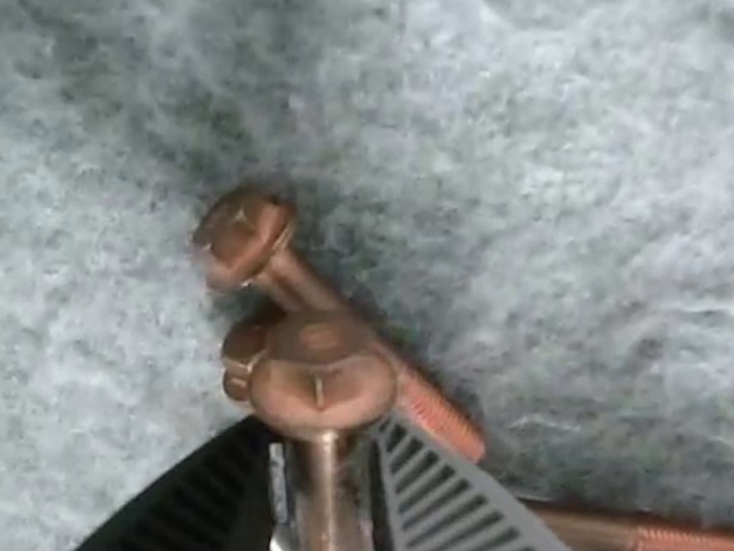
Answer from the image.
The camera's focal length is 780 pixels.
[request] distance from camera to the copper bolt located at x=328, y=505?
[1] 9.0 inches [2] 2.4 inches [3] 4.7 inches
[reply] 3
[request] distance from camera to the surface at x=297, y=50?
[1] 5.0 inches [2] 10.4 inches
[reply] 1
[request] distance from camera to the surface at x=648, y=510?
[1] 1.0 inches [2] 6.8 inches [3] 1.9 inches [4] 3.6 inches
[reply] 2
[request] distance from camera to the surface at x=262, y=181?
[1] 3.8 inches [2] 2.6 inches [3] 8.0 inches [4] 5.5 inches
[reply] 4
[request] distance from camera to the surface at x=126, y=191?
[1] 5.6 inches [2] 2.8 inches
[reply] 1
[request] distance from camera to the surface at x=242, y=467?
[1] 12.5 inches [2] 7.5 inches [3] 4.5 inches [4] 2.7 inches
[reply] 3
